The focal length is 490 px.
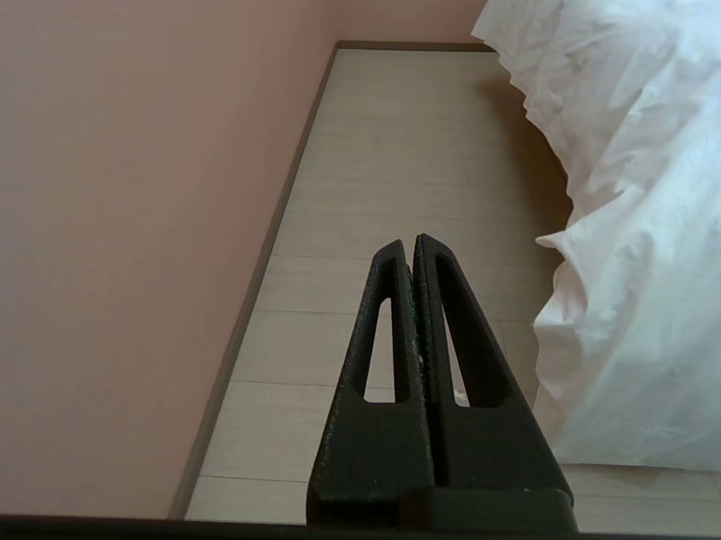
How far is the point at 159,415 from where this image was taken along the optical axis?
0.668 metres

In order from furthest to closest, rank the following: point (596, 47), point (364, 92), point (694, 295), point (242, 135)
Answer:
1. point (364, 92)
2. point (242, 135)
3. point (596, 47)
4. point (694, 295)

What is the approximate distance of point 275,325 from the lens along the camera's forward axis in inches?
41.48

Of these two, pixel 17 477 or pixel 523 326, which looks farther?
pixel 523 326

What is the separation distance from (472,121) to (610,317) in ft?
4.718

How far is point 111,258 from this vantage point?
21.32 inches

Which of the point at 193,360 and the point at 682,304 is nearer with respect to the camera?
the point at 682,304

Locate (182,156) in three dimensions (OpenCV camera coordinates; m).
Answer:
(-0.257, -0.164, 0.716)

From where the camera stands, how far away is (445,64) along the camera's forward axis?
2362 mm

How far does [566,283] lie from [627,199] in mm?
117

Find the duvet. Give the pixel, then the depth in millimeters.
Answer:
[697,226], 517 millimeters

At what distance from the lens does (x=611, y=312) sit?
1.823 feet

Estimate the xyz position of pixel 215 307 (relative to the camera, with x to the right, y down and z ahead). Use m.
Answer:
(-0.257, 0.067, 0.875)

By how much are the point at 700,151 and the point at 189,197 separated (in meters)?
0.670

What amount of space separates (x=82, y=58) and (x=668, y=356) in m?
0.706

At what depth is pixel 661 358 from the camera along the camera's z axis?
570 millimetres

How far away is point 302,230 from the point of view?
132.6 centimetres

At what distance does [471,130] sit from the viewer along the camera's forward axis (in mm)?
1793
